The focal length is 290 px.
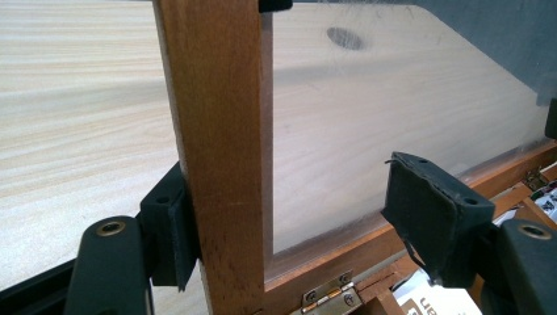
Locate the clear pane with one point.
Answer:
[367,118]

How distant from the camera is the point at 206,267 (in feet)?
0.24

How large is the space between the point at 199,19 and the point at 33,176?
163 millimetres

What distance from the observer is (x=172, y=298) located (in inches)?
5.46

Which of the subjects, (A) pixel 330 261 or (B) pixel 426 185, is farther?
(A) pixel 330 261

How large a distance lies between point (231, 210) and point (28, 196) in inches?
5.68

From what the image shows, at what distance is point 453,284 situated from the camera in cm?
7.1

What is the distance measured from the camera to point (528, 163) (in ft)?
0.63

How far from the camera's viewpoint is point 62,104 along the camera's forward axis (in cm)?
18.7

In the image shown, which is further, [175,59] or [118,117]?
[118,117]

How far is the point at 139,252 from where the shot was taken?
57 mm

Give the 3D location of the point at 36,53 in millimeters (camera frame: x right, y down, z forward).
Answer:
(-177, -76, 207)

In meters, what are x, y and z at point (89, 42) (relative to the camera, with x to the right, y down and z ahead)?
(-0.152, -0.093, 0.229)

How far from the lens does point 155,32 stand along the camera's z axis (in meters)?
0.26

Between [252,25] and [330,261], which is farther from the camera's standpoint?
[330,261]

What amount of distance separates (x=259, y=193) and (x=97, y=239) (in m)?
0.04

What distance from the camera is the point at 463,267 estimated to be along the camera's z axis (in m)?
0.07

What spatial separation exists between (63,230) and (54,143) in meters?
0.06
